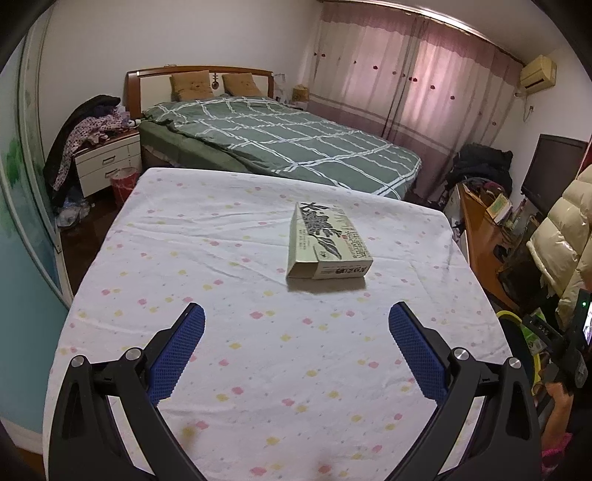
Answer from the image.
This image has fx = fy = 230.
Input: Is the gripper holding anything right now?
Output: No, its jaws are apart with nothing between them.
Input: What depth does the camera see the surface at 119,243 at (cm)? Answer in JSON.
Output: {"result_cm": 24}
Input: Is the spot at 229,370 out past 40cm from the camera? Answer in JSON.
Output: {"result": false}
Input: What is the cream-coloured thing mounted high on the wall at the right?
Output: An air conditioner.
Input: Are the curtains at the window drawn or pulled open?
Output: The curtains are drawn across the window.
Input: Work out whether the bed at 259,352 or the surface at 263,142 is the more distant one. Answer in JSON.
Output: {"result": "surface at 263,142"}
